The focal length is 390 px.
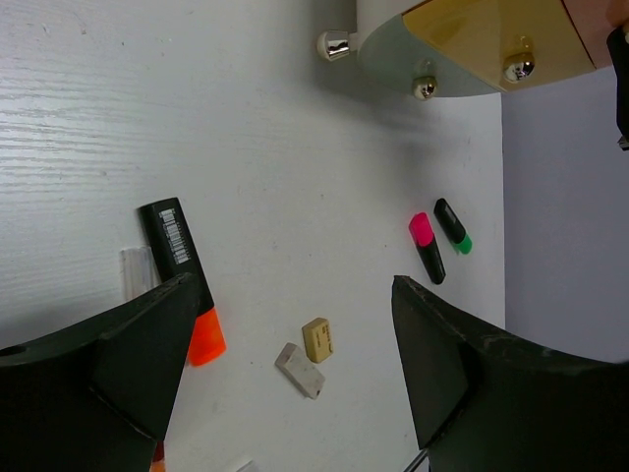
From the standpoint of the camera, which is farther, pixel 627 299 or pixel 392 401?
pixel 627 299

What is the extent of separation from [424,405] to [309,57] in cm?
29.6

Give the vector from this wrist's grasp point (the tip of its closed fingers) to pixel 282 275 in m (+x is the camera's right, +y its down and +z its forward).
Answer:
(-0.014, 0.012, 0.160)

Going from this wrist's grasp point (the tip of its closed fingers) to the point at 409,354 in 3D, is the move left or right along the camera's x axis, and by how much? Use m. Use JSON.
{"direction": "right", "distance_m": 0.038}

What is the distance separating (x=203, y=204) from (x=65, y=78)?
0.101 m

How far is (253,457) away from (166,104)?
0.851 ft

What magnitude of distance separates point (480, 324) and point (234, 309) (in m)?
0.207

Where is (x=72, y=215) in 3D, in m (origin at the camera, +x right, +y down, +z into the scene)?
(-0.122, -0.012, 0.199)

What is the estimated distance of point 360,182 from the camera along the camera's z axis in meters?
0.382

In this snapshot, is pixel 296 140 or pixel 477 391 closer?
pixel 477 391

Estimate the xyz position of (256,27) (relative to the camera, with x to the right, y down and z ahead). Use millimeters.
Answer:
(-38, -157, 282)

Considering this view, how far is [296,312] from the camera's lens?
0.322 meters

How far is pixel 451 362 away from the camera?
0.086 metres

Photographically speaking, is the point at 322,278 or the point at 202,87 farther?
the point at 322,278

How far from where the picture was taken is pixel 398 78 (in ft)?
1.124

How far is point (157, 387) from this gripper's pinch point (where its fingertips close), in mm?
60

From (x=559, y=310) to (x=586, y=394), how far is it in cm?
81.9

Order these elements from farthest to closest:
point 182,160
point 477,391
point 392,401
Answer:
point 392,401, point 182,160, point 477,391

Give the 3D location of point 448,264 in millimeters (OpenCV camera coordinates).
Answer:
(199, 34, 542)

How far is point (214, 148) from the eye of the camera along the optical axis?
26.0 centimetres

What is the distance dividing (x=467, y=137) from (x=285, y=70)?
1.236 feet

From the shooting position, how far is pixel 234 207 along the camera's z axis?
27.3 centimetres

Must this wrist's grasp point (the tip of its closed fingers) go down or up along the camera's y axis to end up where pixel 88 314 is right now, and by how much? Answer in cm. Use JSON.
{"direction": "down", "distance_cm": 2.3}

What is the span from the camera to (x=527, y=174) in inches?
28.59

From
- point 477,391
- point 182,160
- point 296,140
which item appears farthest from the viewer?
point 296,140

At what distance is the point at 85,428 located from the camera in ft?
0.249

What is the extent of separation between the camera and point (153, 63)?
0.227 metres
